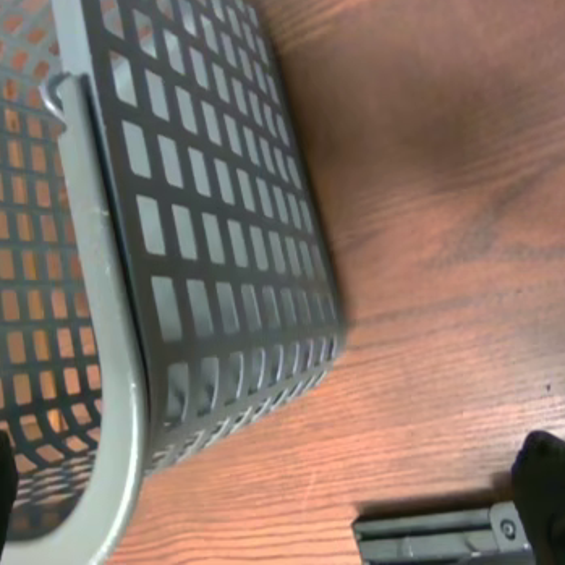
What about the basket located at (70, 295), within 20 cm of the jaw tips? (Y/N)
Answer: N
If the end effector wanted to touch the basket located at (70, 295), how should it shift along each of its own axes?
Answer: left by 17.4 cm, then down by 15.7 cm, then forward by 35.2 cm
